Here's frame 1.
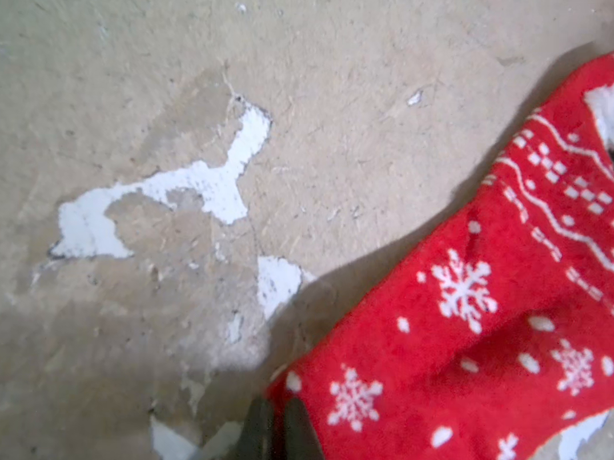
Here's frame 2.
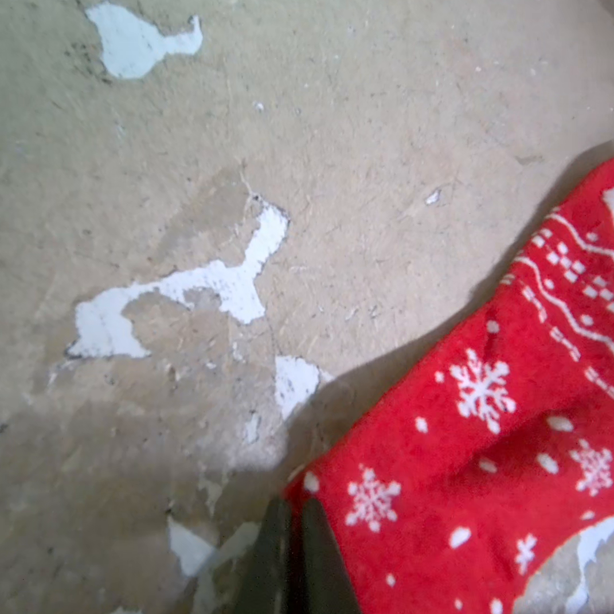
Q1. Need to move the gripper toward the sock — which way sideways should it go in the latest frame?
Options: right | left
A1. right

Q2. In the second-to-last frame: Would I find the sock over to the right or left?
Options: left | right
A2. right

